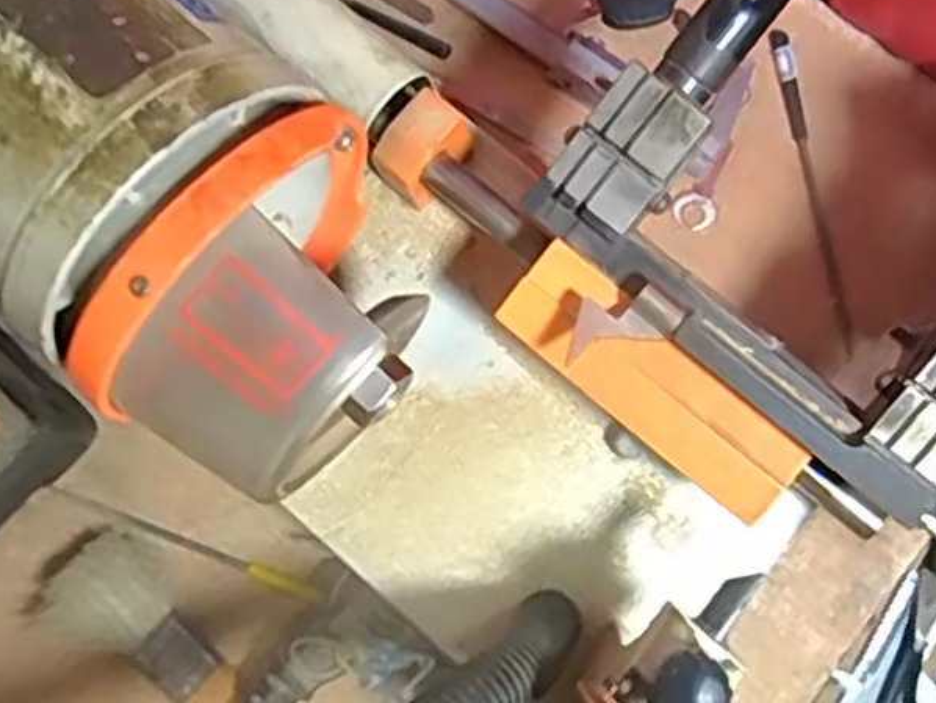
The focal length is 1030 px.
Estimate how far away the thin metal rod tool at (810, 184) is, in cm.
42.5
